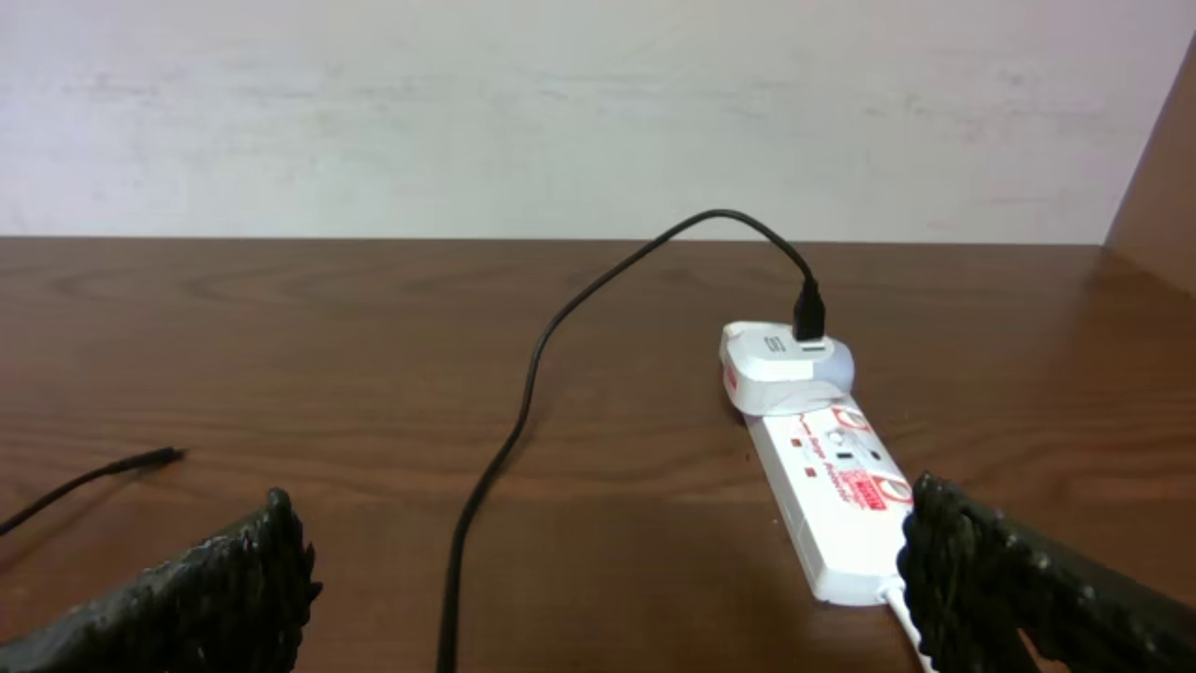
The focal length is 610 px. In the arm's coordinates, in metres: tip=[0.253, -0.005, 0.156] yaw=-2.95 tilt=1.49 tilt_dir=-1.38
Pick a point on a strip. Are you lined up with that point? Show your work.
Strip: at (843, 503)
Spot straight below the gripper: below the image
Gap right in the image ≈ 0.120 m
Gap up in the image ≈ 0.148 m
Image right, in the arm's axes = (cos(yaw), sin(yaw)) = (cos(-2.95), sin(-2.95)) = (-0.982, -0.190)
Image up, in the arm's axes = (-sin(yaw), cos(yaw)) = (0.190, -0.982)
Move = gap right · image right + gap up · image up = 0.120 · (-0.982, -0.190) + 0.148 · (0.190, -0.982) = (-0.090, -0.168) m
New position = tip + move = (0.253, -0.005) + (-0.090, -0.168) = (0.163, -0.173) m
Distance to move = √((-0.090)² + (-0.168)²) = 0.191 m
Lined up (within 0.02 m)? 0.191 ≥ 0.02, so no
